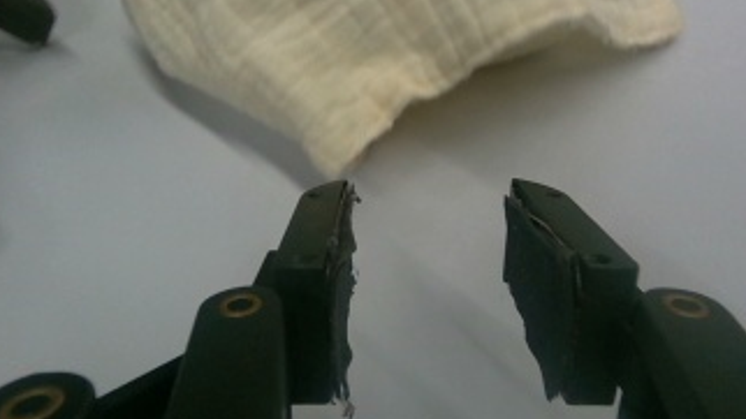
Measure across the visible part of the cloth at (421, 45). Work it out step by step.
Actual size ~ 18.2 cm
Edge pixels: (147, 45), (654, 45)
Size in pixels = 654 - 147 = 507 px
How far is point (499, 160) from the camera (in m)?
0.17
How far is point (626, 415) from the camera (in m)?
0.07
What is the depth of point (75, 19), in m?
0.22
